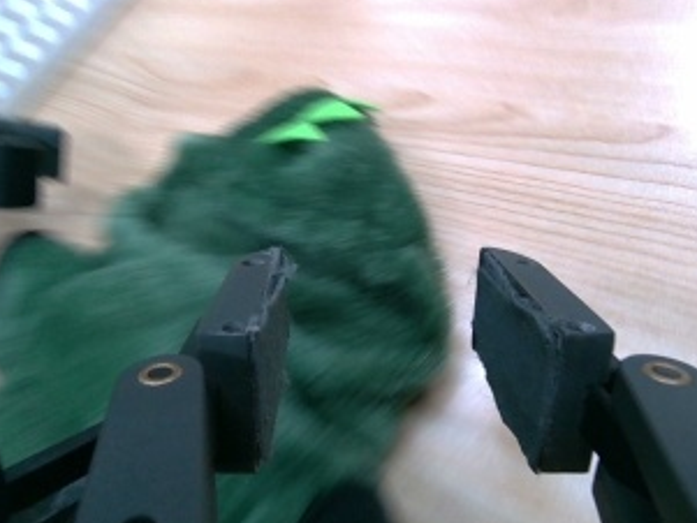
Question: What depth does the camera see the point at (295, 49) at?
A: 49.8 centimetres B: 24.5 centimetres C: 12.1 centimetres D: 5.9 centimetres
Answer: B

Question: How much greater is the camera distance to the point at (575, 128) than to the point at (214, 320)?
A: 9.9 centimetres B: 18.8 centimetres
Answer: A

Question: In terms of distance from the camera, by what margin does the point at (552, 339) exceed the point at (174, 482)?
A: 4.0 centimetres B: 1.1 centimetres C: 2.1 centimetres
Answer: C

Question: From this vantage point, how far off is the point at (151, 135)?
A: 36.4 centimetres B: 24.6 centimetres
Answer: B

Question: depth of the point at (239, 336)
A: 7.0 centimetres B: 13.4 centimetres
Answer: A

